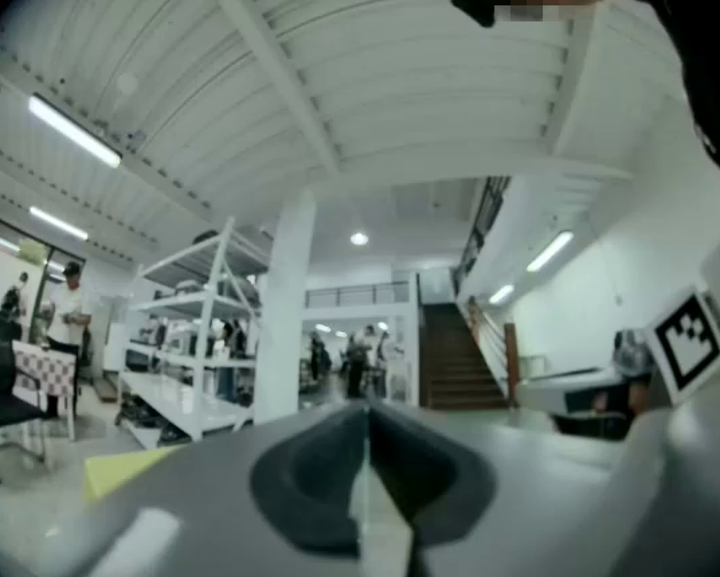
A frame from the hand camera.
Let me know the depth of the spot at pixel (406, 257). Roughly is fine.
around 7.35 m
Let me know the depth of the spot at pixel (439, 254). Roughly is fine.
around 7.02 m
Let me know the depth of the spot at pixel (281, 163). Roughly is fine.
around 1.78 m
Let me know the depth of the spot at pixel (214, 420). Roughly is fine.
around 1.00 m
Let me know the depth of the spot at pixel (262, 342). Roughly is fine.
around 1.34 m
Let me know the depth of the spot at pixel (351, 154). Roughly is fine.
around 1.71 m
